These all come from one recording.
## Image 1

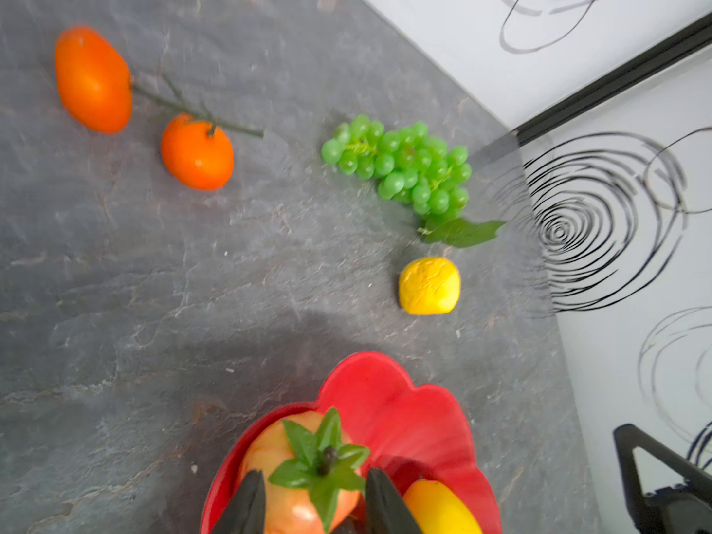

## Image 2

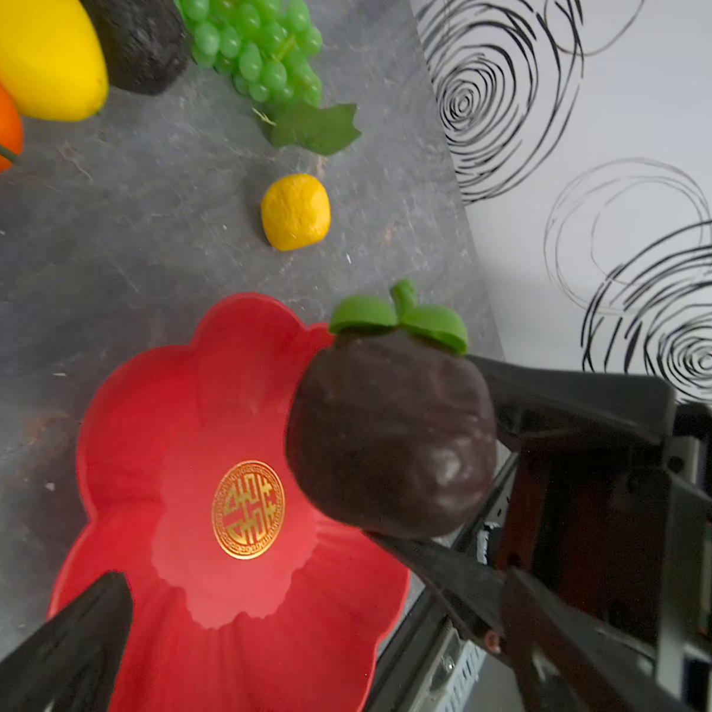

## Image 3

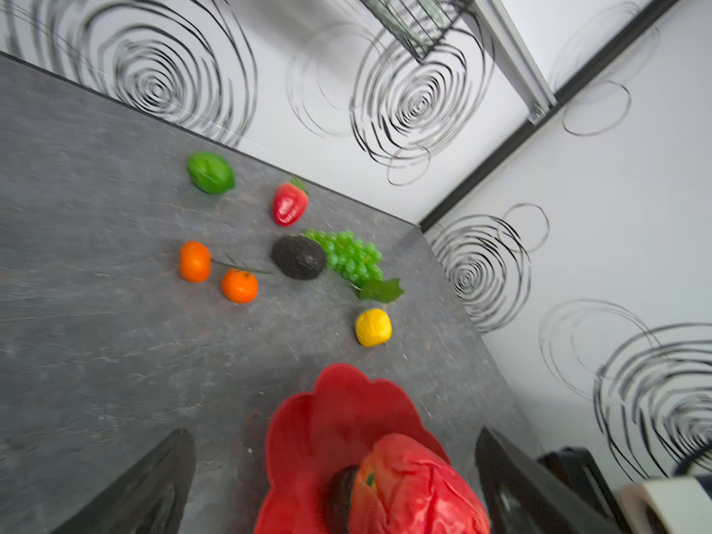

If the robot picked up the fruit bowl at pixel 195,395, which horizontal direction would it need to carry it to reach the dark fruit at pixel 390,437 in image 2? right
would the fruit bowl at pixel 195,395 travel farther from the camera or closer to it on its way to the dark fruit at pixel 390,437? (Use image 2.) closer
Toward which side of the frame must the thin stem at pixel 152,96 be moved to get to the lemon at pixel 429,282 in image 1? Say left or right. right
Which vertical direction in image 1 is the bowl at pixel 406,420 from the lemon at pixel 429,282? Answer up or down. down
